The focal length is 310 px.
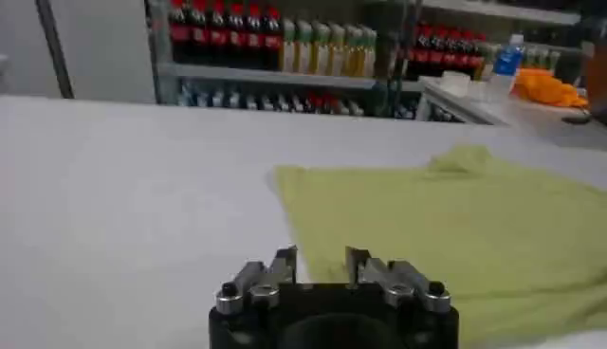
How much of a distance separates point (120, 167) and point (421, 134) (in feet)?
1.853

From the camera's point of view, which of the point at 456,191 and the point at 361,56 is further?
the point at 361,56

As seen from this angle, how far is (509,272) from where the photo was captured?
0.325 m

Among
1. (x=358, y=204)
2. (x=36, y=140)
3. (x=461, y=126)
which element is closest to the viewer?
(x=358, y=204)

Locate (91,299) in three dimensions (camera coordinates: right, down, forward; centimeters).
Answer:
(-17.2, 9.7, 25.0)

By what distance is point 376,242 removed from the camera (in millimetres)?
347

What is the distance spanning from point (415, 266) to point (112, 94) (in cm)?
201.5

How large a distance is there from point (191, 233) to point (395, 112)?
1.246 meters

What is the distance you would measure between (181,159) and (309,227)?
0.233 m

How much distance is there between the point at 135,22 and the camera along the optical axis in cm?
164.3

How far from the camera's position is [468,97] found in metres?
1.086

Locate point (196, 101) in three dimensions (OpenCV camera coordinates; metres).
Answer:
(-0.482, -0.347, 1.397)

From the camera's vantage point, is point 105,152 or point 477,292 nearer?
point 477,292

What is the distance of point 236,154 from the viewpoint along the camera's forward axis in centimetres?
50.1

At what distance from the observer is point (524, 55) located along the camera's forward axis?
153.8cm

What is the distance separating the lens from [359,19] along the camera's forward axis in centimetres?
158.1

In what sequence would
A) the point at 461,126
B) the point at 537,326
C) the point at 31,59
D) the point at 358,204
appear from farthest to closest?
the point at 31,59 > the point at 461,126 > the point at 358,204 > the point at 537,326

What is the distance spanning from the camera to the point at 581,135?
828mm

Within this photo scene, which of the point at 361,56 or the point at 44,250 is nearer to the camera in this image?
the point at 44,250

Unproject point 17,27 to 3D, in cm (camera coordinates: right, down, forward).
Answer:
(-145.9, -76.5, 158.9)

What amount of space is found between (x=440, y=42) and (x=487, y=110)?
0.646 meters

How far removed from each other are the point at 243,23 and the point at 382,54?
0.603 metres

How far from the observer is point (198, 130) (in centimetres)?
56.6
